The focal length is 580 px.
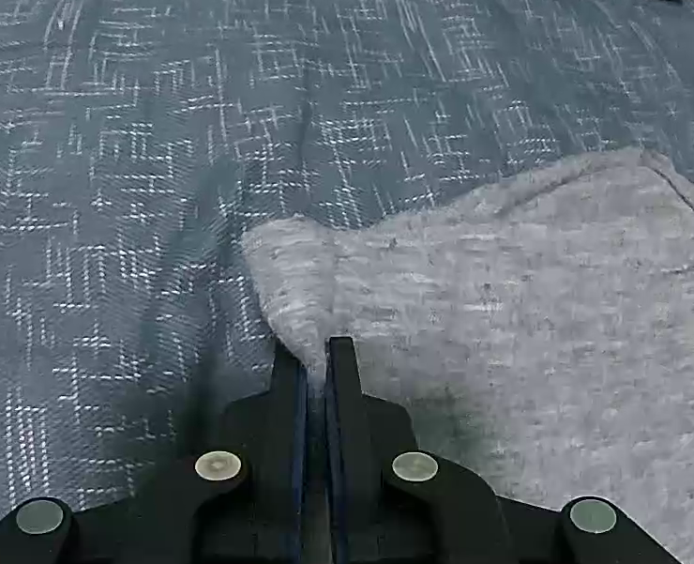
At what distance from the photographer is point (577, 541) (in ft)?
0.223

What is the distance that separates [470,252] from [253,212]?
0.202 feet

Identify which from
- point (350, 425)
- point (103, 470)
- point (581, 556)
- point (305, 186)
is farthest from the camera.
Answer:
point (305, 186)

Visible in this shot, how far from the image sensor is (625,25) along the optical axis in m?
0.266

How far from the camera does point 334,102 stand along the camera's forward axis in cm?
18.9

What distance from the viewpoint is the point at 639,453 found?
13.2cm

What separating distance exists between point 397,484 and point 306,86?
14.7cm

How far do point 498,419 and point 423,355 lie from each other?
2.4cm

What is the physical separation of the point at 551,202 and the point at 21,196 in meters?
0.159

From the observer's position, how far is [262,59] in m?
0.189

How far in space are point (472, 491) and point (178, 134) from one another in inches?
5.35

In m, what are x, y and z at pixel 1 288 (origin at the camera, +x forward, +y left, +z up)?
(0.133, 0.091, -0.005)

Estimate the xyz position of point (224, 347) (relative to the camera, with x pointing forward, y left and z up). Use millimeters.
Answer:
(141, 30, -17)

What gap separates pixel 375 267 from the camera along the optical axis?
0.444ft

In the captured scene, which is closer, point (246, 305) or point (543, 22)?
point (246, 305)

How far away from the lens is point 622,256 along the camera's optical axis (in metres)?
0.159

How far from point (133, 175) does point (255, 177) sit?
0.036m

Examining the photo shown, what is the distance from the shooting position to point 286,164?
171 mm

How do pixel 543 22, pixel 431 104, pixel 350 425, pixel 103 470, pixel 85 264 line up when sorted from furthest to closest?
pixel 543 22 → pixel 431 104 → pixel 85 264 → pixel 103 470 → pixel 350 425

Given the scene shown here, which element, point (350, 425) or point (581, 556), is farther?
point (350, 425)

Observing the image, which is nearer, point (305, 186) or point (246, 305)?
point (246, 305)

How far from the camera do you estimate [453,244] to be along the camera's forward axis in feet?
0.480

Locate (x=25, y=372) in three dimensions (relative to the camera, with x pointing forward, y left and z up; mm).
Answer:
(126, 79, -25)
